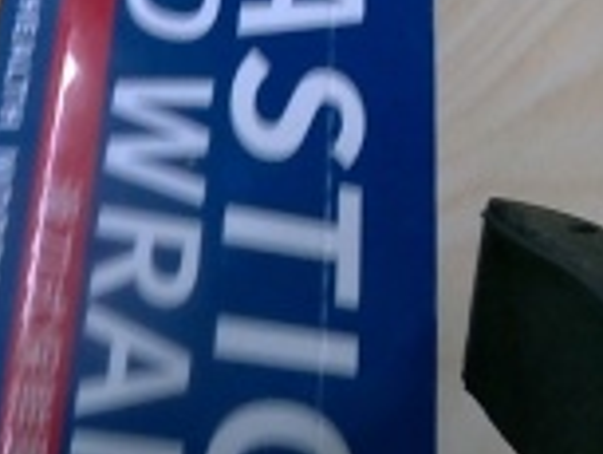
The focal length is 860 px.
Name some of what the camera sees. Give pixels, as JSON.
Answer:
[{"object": "box", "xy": [210, 219]}]

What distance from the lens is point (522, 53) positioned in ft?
0.526

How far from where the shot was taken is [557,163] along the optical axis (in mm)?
157

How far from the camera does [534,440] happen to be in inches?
3.83

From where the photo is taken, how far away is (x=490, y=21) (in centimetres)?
16.0

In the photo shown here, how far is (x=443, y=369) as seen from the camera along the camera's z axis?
13.6 centimetres

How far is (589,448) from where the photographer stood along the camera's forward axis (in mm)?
89

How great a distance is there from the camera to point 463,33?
158 millimetres

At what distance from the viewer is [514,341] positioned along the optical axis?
3.88 inches
